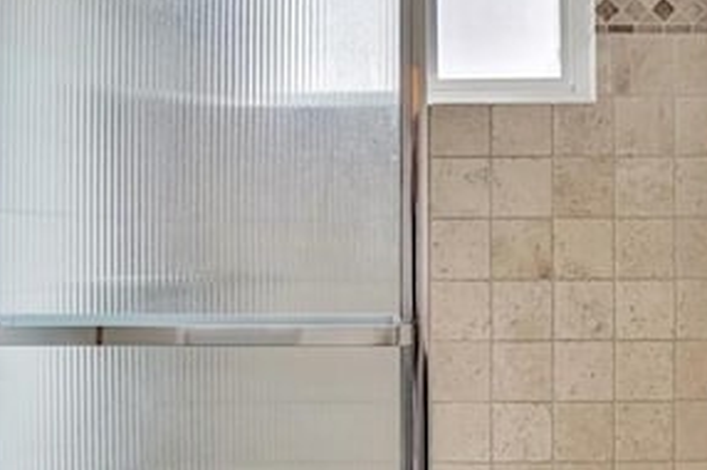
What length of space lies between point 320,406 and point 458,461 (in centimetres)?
99

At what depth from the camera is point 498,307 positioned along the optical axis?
96.0 inches

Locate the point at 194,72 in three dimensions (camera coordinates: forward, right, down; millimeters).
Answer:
(1602, -253, -263)

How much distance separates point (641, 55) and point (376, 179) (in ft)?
3.72

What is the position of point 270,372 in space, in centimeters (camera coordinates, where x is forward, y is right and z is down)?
(158, -13, 22)

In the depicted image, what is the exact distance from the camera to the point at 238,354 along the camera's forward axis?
1.59 metres

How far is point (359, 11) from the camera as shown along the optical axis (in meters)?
1.57

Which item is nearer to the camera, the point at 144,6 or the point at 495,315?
the point at 144,6

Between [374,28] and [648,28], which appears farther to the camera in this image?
[648,28]

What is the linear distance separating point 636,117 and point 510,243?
0.46m

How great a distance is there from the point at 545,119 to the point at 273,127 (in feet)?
3.38

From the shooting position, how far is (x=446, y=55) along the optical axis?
2510 millimetres

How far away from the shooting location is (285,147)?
1576 millimetres

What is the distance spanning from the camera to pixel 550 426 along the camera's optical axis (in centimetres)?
242

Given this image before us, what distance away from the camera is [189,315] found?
1599 mm

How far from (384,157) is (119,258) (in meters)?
0.46

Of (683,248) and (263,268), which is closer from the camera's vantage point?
(263,268)

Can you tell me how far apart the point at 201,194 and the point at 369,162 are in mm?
277

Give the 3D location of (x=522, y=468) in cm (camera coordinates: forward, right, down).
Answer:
(243, 44, 61)

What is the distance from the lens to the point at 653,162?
2366 millimetres

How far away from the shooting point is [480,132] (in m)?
2.43
